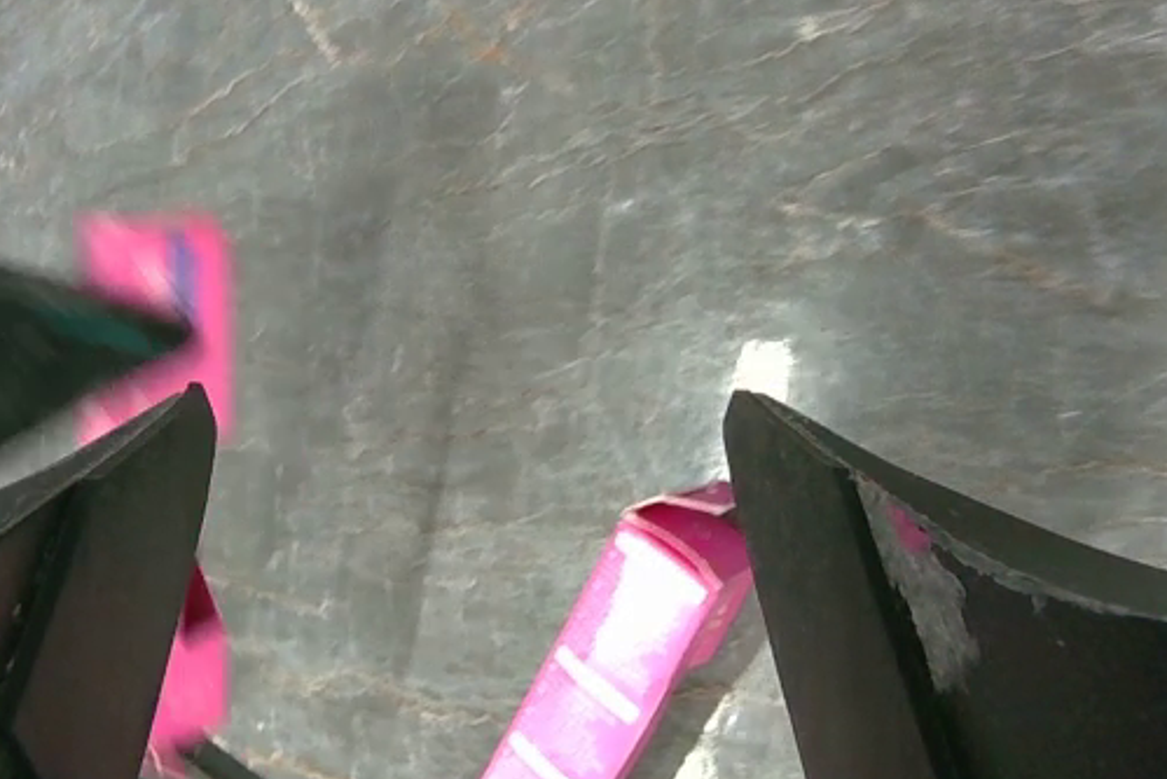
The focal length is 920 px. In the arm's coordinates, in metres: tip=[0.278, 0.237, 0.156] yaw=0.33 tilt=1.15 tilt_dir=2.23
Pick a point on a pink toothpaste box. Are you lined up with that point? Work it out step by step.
Pink toothpaste box: at (667, 588)
Spot straight below the gripper: (764, 429)
Gap right in the picture ≈ -0.015 m
Gap up in the picture ≈ -0.039 m
Picture right, in the arm's axes = (cos(yaw), sin(yaw)) = (cos(0.33), sin(0.33)) = (0.946, 0.324)
Picture up, in the arm's axes = (-sin(yaw), cos(yaw)) = (-0.324, 0.946)
Move = gap right × picture right + gap up × picture up = -0.015 × (0.946, 0.324) + (-0.039) × (-0.324, 0.946) = (-0.002, -0.042) m
Target = tip + move = (0.278, 0.237) + (-0.002, -0.042) = (0.276, 0.195) m
Distance to move = √((-0.002)² + (-0.042)²) = 0.042 m
Lined up (within 0.02 m)? 0.042 ≥ 0.02, so no
